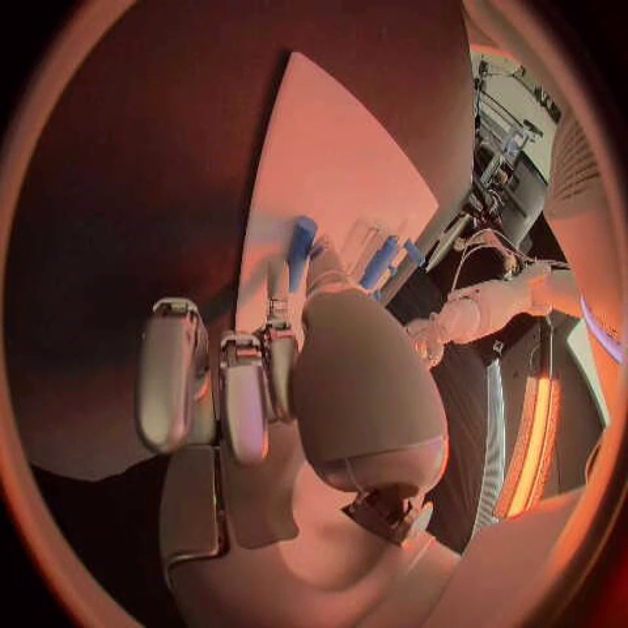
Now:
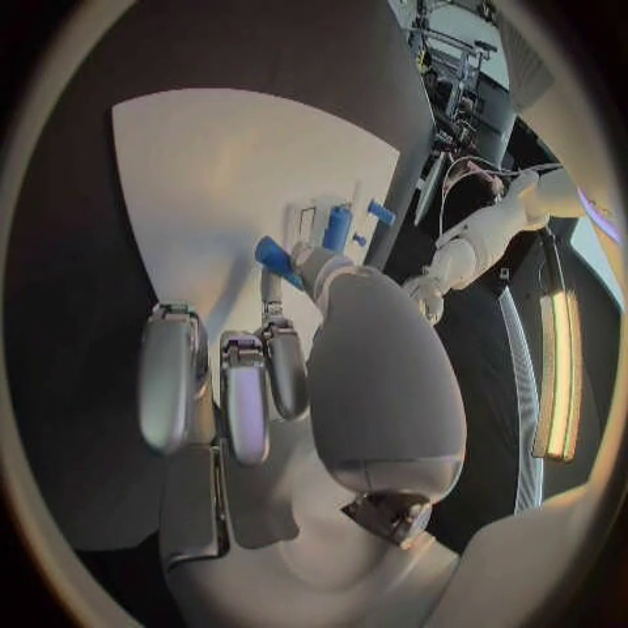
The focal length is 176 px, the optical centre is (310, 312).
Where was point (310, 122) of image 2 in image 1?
[397, 160]
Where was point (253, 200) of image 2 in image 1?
[343, 202]
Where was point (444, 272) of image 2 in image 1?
[450, 324]
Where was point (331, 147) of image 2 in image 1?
[401, 185]
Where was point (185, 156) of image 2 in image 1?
[321, 137]
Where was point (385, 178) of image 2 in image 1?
[422, 223]
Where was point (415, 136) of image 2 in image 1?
[453, 195]
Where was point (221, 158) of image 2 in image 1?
[340, 156]
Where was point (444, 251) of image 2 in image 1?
[453, 305]
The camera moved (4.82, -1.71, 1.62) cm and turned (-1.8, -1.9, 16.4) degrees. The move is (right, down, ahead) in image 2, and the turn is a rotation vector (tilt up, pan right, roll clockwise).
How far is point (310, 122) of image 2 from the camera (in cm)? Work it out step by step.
Match in image 1: (397, 160)
Lens distortion: too large to triangulate
Depth by eye: about 10.5 cm
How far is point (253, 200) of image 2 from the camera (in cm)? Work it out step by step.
Match in image 1: (343, 202)
Lens distortion: too large to triangulate
Depth by eye: about 10.8 cm
